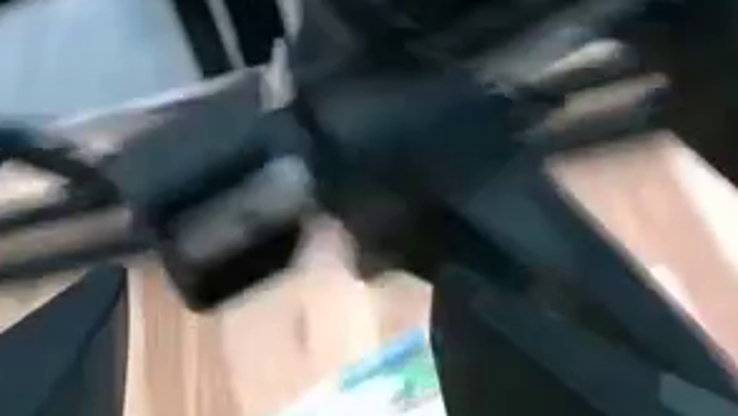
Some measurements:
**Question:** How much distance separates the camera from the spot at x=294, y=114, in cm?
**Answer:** Estimated at 15.2 centimetres.

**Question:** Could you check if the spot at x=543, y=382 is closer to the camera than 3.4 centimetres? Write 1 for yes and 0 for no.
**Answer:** 0

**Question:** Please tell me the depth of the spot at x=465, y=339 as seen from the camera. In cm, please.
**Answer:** Around 9.7 centimetres.

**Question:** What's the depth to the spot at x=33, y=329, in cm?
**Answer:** Roughly 8.0 centimetres.

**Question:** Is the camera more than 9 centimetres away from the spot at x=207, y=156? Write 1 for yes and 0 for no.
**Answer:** 1

